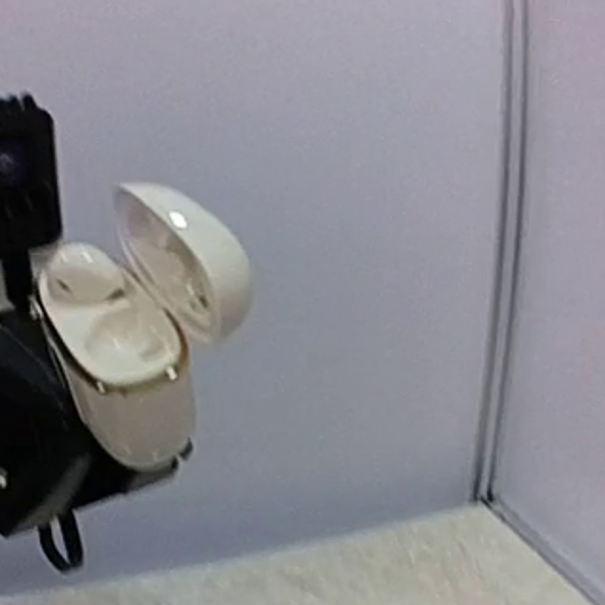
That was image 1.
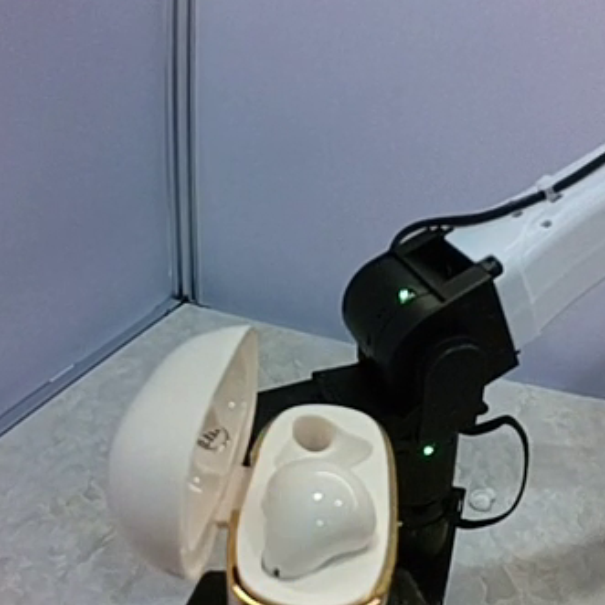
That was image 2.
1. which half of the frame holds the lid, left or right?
left
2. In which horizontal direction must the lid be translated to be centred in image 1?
right
